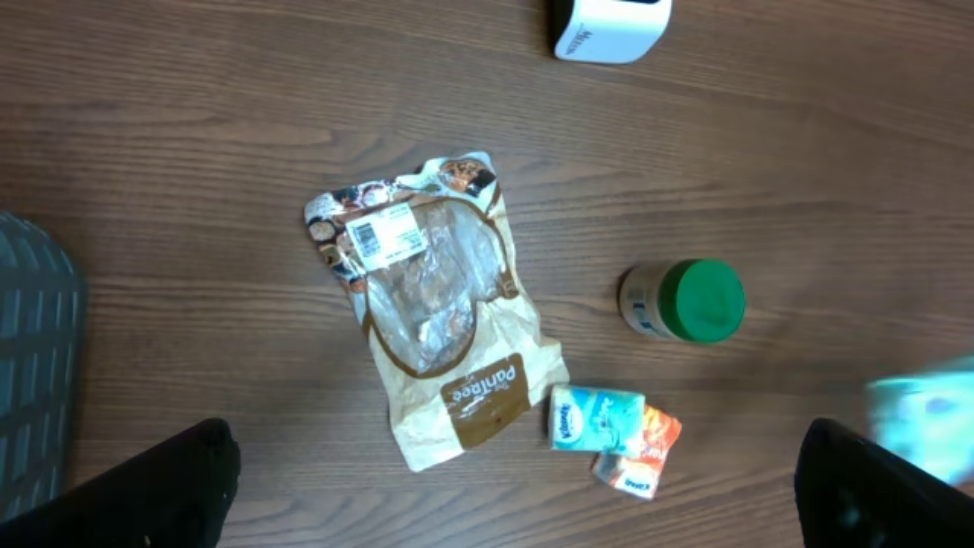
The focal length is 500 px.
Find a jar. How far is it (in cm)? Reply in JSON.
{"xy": [681, 297], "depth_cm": 37.4}
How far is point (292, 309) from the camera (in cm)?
37.6
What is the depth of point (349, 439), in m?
0.385
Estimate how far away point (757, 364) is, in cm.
49.6
